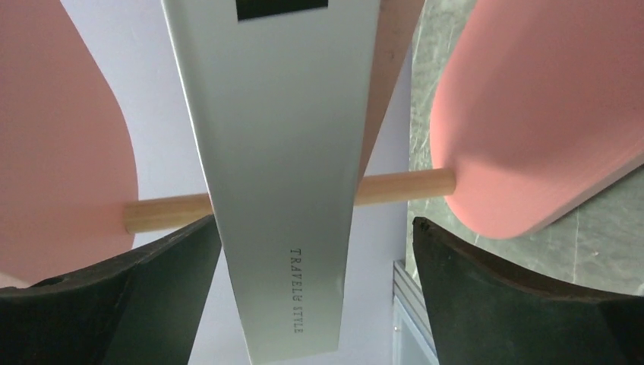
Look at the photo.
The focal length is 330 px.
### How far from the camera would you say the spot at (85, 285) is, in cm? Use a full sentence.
From the viewpoint of this photo, the spot at (85, 285) is 7.0 cm away.

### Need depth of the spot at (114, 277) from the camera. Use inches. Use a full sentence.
The spot at (114, 277) has a depth from the camera of 3.0 in.

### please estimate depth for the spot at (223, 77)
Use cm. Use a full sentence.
In camera coordinates, the spot at (223, 77) has a depth of 7.2 cm.

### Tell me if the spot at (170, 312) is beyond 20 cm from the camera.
no

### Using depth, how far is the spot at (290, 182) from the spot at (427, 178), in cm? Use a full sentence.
The segment joining the spot at (290, 182) and the spot at (427, 178) has a length of 27.1 cm.

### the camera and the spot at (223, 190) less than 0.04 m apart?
no

